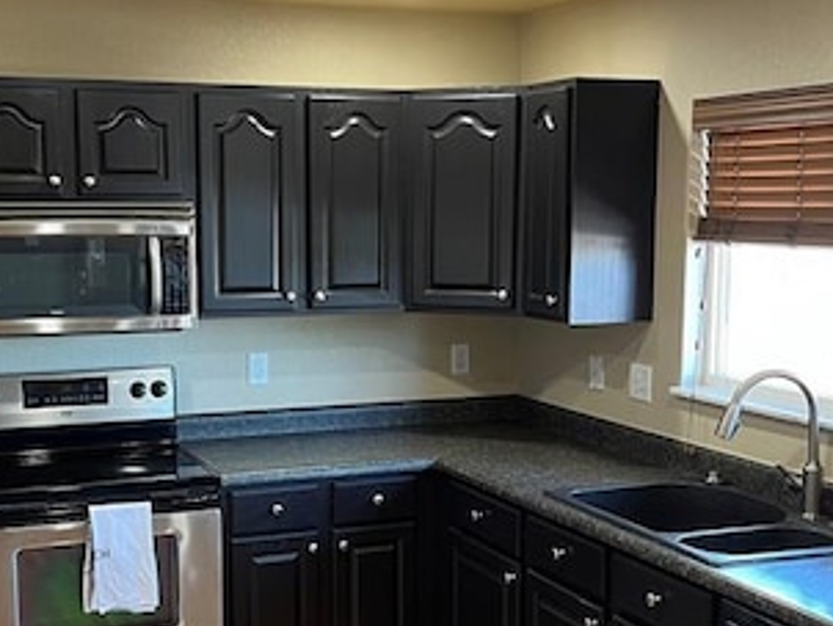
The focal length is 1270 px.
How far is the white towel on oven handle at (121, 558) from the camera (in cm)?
377.0
